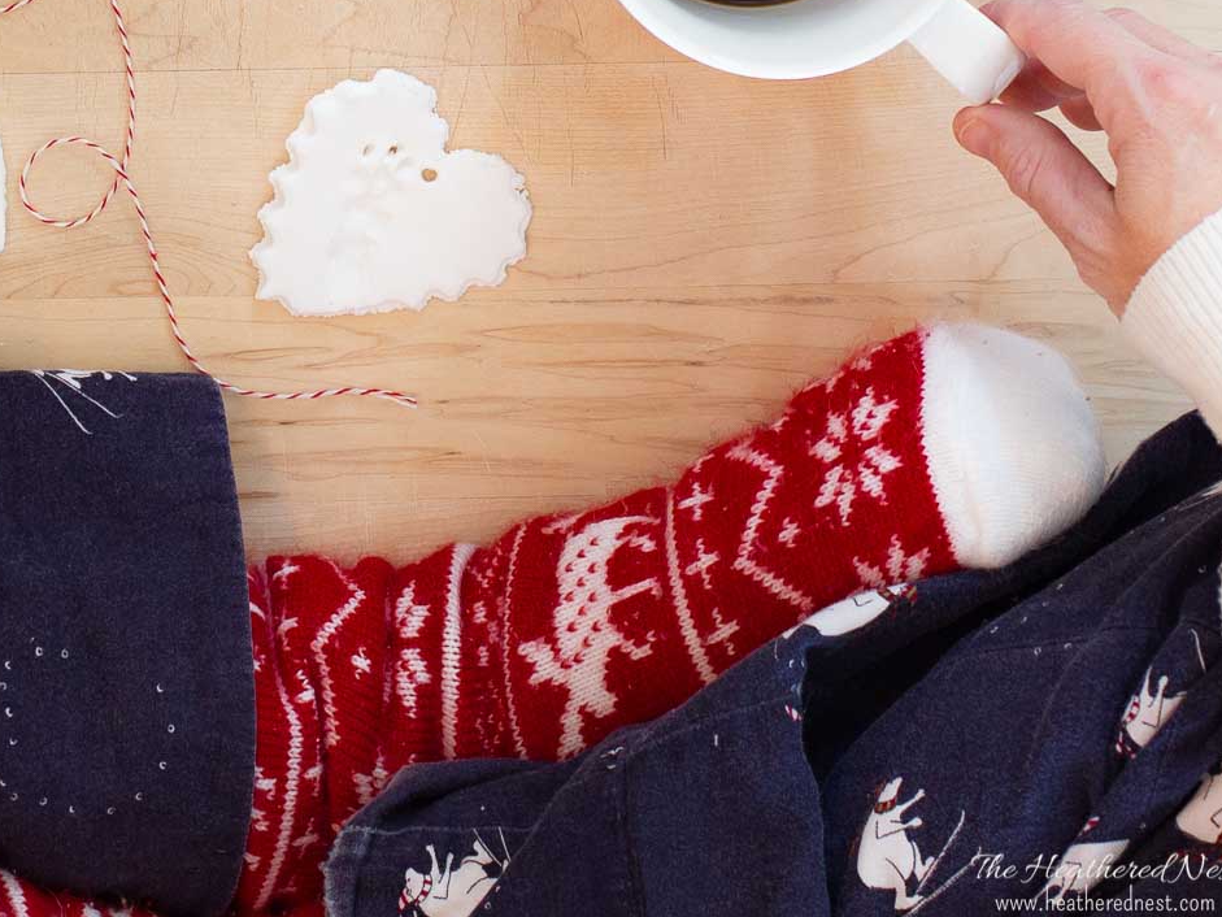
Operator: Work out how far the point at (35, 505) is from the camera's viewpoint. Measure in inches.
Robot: 21 inches
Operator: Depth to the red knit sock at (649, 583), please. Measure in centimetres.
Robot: 55 centimetres
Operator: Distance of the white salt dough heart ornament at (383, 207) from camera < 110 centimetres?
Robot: yes
